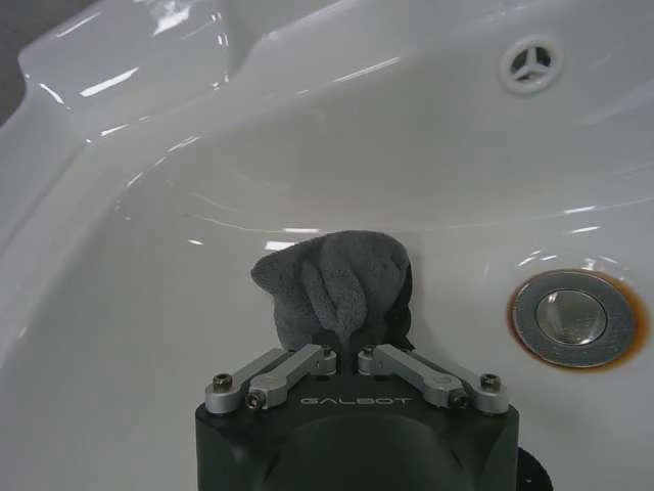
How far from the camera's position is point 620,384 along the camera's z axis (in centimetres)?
19.8

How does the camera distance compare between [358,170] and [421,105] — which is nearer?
[421,105]

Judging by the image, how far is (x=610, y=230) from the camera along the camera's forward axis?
22.1cm

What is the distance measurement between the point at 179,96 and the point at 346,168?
0.152 metres

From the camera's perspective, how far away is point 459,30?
0.677ft

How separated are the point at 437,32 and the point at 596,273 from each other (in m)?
0.158

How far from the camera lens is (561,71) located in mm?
193

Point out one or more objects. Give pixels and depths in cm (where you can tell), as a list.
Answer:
- towel [337,287]
- washbasin [154,339]
- drain [572,318]: 21.7 cm

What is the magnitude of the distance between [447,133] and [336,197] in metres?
0.083

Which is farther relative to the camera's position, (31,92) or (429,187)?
(31,92)

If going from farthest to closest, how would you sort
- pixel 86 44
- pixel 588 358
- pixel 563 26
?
1. pixel 86 44
2. pixel 588 358
3. pixel 563 26

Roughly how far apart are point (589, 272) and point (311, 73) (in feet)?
0.656

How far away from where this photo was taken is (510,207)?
0.243 m

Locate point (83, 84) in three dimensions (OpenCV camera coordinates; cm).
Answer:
(-20.8, -14.2, 34.5)

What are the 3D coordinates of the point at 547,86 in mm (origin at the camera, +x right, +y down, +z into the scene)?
(112, -81, 199)

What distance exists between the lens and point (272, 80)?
266 millimetres

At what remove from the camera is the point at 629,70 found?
186mm

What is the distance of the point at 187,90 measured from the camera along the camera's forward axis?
1.002 ft
